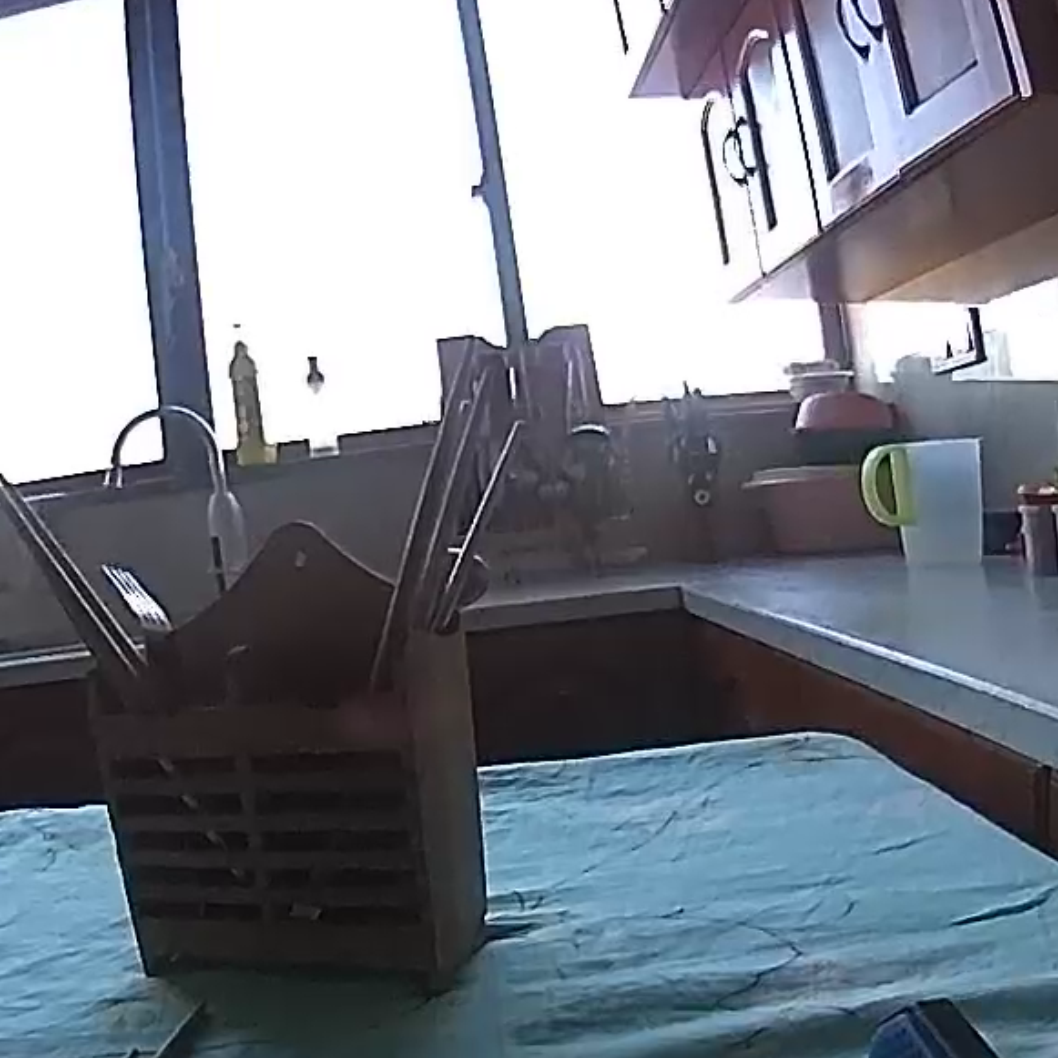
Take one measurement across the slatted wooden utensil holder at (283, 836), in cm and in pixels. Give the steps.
Actual span: about 15.5 cm
Edge pixels: (120, 859), (477, 797)
Apparent span = sqrt((477 - 120)^2 + (859 - 797)^2) = 362 px
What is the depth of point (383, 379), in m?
2.126
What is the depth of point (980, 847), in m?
0.472
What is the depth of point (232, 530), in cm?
186.8
